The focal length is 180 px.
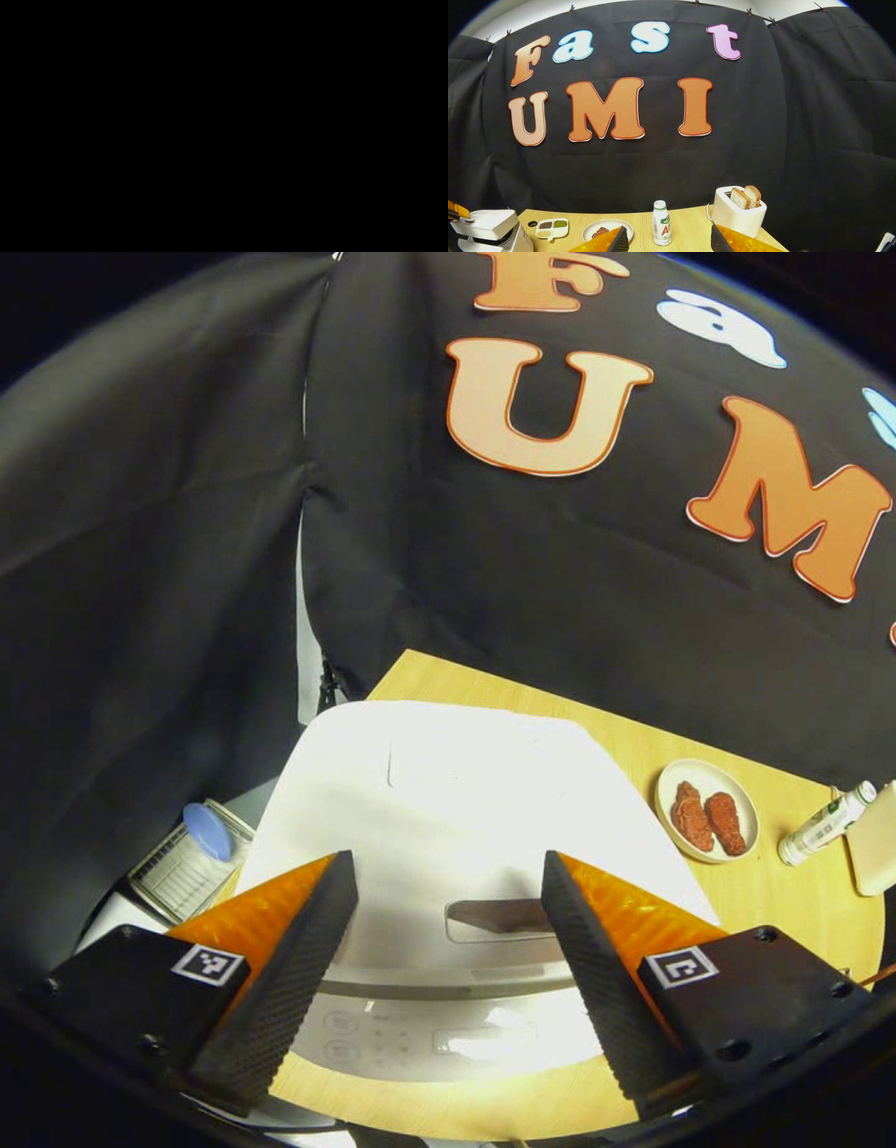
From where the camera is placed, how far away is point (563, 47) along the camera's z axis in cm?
71.3

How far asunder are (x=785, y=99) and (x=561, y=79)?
123.1 centimetres

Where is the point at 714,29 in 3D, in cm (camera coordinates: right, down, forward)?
(24.5, -64.5, 81.8)

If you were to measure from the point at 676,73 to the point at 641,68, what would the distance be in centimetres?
16.8

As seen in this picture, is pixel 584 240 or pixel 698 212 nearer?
pixel 584 240

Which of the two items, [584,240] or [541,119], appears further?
[541,119]

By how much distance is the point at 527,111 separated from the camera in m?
0.689

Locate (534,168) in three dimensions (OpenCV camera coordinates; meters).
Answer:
(-0.766, 0.231, 0.708)

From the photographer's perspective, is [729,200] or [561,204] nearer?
[729,200]

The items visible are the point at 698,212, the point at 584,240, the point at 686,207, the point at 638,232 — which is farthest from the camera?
the point at 686,207

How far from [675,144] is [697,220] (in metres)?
0.409

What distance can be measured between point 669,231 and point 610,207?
444mm

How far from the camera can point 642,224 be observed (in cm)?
60.4

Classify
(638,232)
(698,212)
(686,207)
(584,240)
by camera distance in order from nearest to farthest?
1. (584,240)
2. (638,232)
3. (698,212)
4. (686,207)

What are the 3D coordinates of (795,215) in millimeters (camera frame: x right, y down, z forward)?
(700, 517, 639)

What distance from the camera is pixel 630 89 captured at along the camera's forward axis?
76.5 centimetres

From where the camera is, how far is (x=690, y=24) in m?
0.804

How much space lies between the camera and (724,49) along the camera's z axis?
0.827m

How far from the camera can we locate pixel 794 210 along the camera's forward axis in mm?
655

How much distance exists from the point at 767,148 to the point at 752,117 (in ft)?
0.735

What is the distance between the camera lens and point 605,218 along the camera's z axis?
646 mm

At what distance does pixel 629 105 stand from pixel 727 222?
67.8cm

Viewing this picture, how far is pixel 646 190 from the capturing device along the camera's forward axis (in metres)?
0.792
